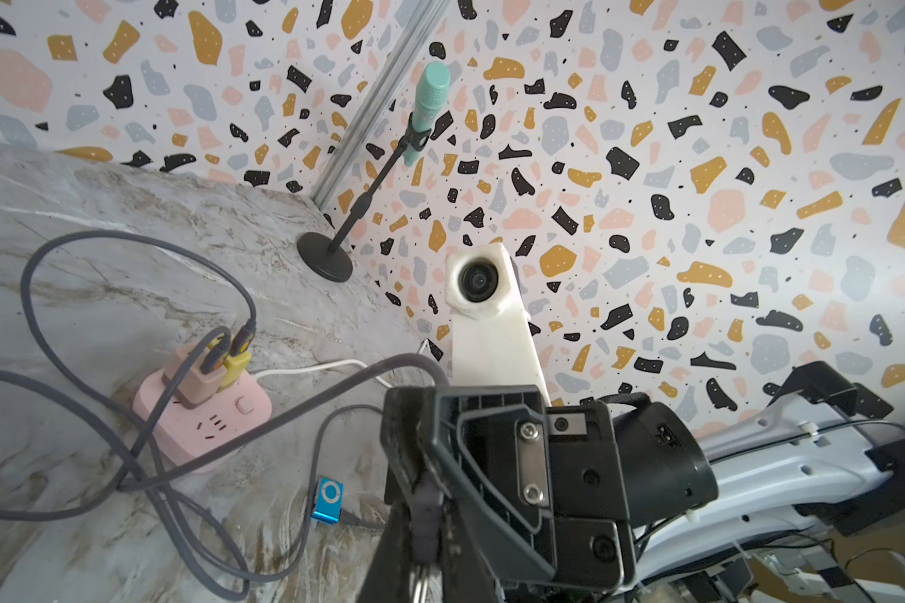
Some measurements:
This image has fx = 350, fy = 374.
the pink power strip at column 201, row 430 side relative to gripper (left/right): Left.
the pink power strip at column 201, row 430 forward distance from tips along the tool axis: 17.6cm.
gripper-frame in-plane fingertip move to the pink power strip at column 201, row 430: 19.9cm left / 13.5cm down.
